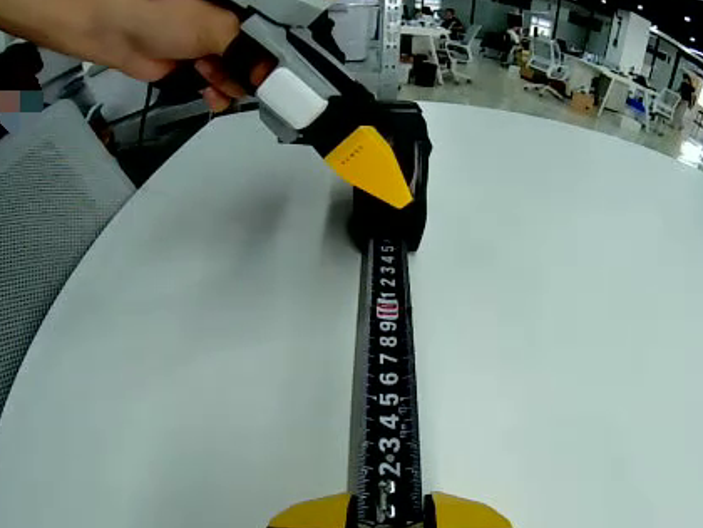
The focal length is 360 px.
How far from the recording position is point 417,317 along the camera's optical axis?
0.577 ft

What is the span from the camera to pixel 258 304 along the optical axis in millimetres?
188

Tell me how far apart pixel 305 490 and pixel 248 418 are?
4.1 centimetres

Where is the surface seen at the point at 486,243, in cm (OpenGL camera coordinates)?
(8.7, 1.5, -21.9)

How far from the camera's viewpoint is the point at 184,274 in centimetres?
21.1

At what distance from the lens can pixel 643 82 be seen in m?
2.82

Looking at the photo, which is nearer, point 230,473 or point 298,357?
point 230,473

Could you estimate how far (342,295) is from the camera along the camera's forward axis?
0.621 ft

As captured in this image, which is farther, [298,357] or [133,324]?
[133,324]

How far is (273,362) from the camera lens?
0.524 feet

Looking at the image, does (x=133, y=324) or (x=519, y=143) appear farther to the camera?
(x=519, y=143)

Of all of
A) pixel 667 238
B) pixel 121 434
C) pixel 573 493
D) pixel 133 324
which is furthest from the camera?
pixel 667 238

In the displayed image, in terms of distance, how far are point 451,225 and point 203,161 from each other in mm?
261

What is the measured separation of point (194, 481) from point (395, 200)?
16.5cm

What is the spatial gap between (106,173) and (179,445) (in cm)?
35.0

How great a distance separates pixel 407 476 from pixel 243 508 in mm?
67

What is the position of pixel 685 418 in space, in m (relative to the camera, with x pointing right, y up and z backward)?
(0.181, -0.077, -0.114)

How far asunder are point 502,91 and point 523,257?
3802 millimetres

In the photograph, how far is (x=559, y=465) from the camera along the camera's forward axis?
11.2cm

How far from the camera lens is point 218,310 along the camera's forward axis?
18.6 cm

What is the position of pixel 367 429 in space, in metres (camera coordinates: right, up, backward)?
(0.005, -0.060, -0.118)

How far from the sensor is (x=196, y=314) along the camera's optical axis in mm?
185

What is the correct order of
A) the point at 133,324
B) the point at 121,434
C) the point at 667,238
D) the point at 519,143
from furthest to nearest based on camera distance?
1. the point at 519,143
2. the point at 667,238
3. the point at 133,324
4. the point at 121,434
